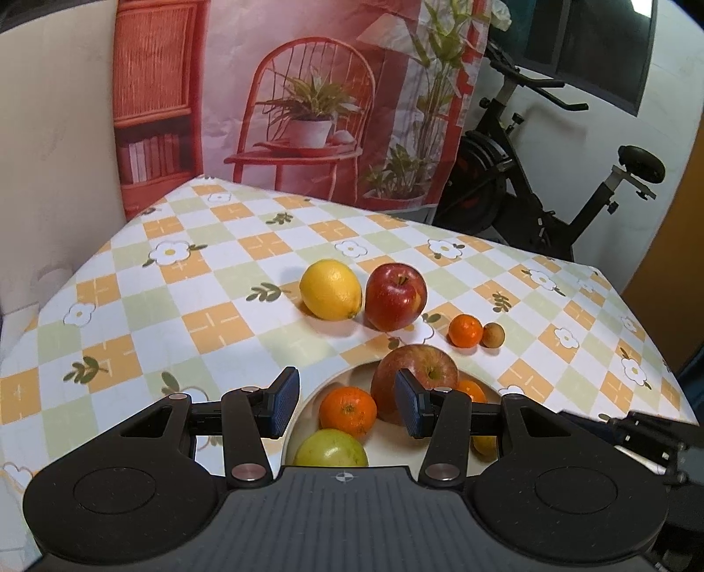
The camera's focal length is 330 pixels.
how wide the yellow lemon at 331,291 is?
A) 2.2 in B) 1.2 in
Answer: A
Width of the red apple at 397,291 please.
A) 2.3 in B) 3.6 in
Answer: A
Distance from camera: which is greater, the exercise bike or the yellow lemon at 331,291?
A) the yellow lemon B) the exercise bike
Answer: B
